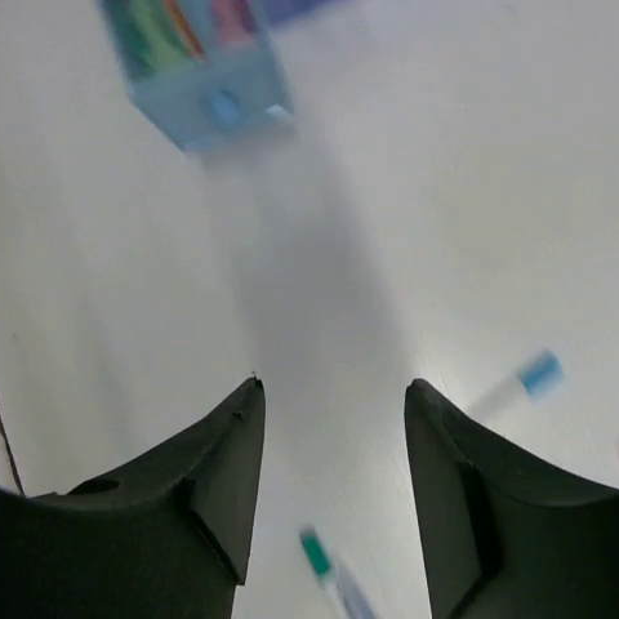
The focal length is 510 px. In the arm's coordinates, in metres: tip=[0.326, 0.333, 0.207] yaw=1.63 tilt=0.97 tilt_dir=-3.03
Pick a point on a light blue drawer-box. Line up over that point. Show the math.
Light blue drawer-box: pixel (204, 102)
Spot straight below the gripper: (361, 379)
Error right in the picture ≈ -0.077 m
Error up in the picture ≈ 0.147 m
Picture right, in the arm's axes = (cos(yaw), sin(yaw)) = (cos(1.63), sin(1.63)) = (-0.059, 0.998)
Picture up, in the arm's axes = (-sin(yaw), cos(yaw)) = (-0.998, -0.059)
Move = error right × picture right + error up × picture up = -0.077 × (-0.059, 0.998) + 0.147 × (-0.998, -0.059) = (-0.142, -0.086) m
New position = tip + move = (0.326, 0.333) + (-0.142, -0.086) = (0.184, 0.247) m
Length of the move = √((-0.142)² + (-0.086)²) = 0.166 m
Lined up already (within 0.02 m)? 0.166 ≥ 0.02, so no
